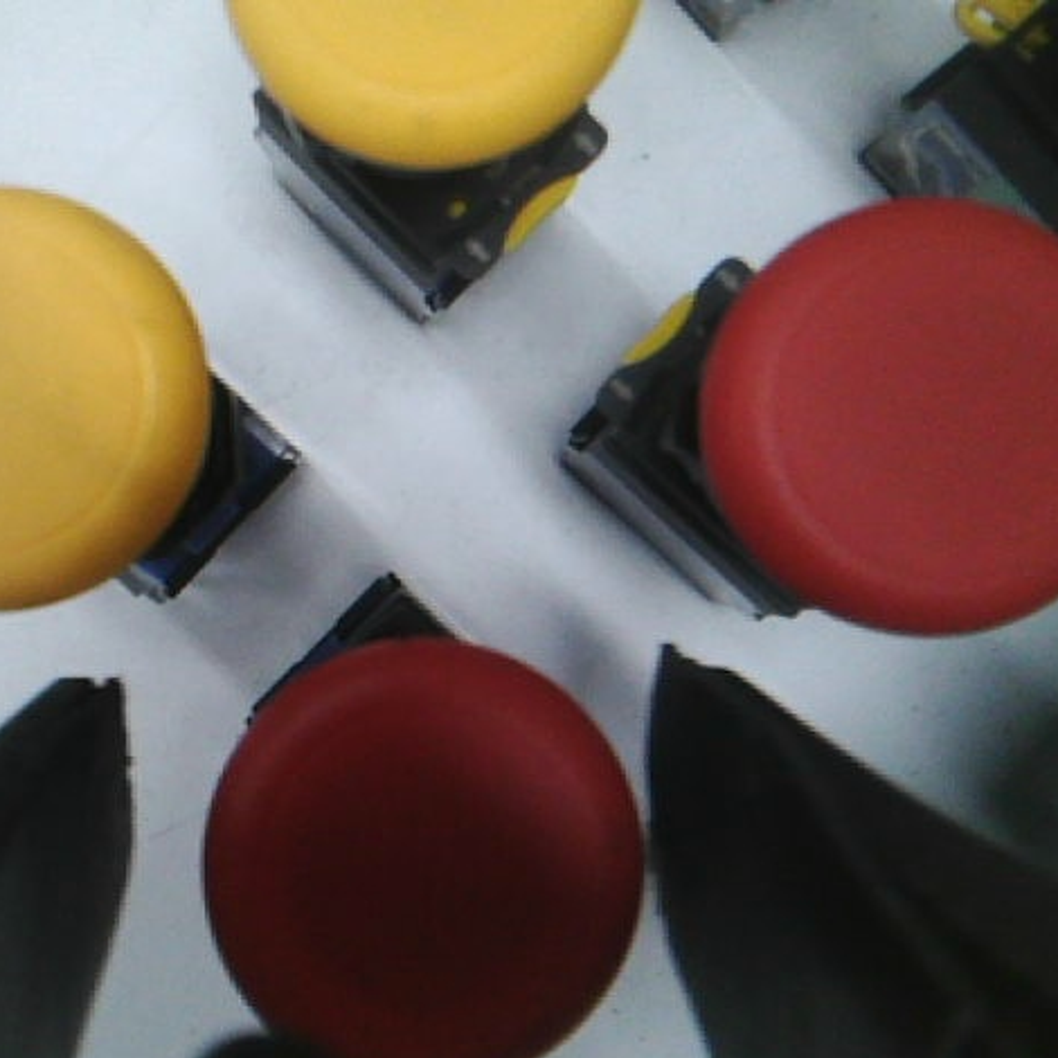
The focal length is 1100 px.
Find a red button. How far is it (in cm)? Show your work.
Pixel: (424, 854)
Opposite edges: (205, 859), (642, 859)
Apparent span = 642 - 205 = 437 px
Actual span ≈ 3.8 cm
Depth = focal length × actual span / apparent span = 1100 × 3.8 / 437 = 9.6 cm
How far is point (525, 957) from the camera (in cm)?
9.4
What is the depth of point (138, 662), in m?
0.169
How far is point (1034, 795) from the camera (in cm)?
16.6
